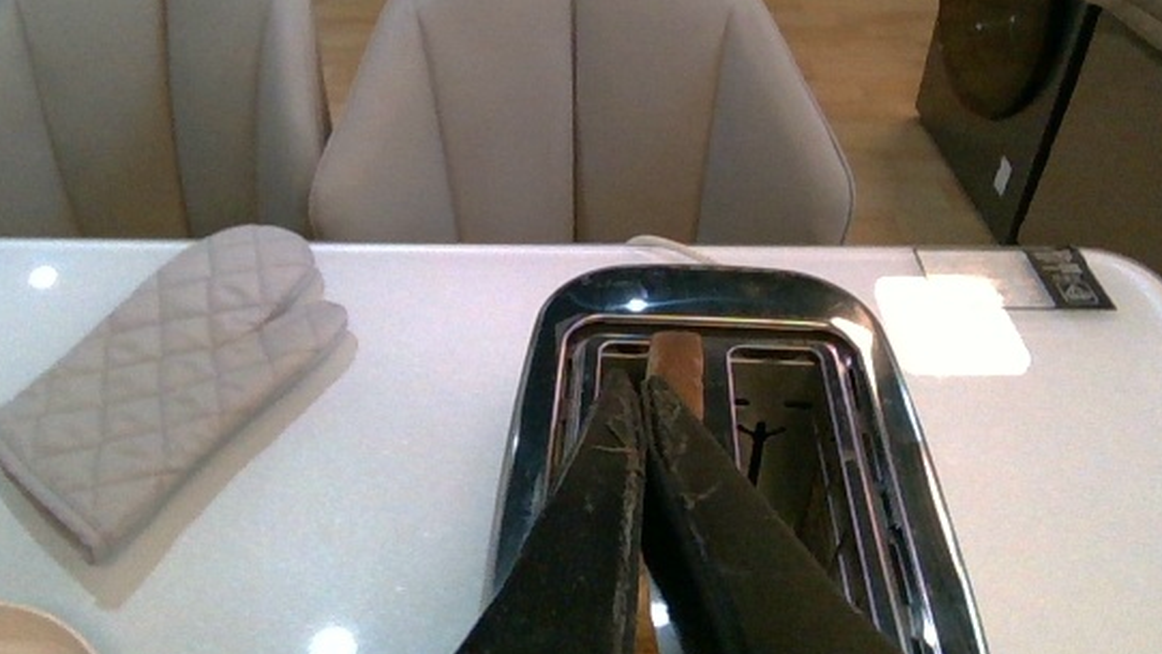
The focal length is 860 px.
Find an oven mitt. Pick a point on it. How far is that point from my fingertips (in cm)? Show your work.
Where the fingertips would meet: pixel (631, 403), depth ≈ 10.0 cm
Oven mitt: pixel (232, 320), depth ≈ 60.7 cm
Forward = object depth − fingertip depth = 60.7 − 10.0 = 50.7 cm
Right of the fingertips ≈ -24.4 cm
Down from the fingertips ≈ 5.5 cm
Distance = √(forward² + right² + down²) = √(50.7² + (-24.4)² + 5.5²) = 56.5 cm
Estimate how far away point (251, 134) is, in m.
0.884
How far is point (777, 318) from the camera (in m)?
0.362
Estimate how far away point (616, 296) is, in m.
0.378
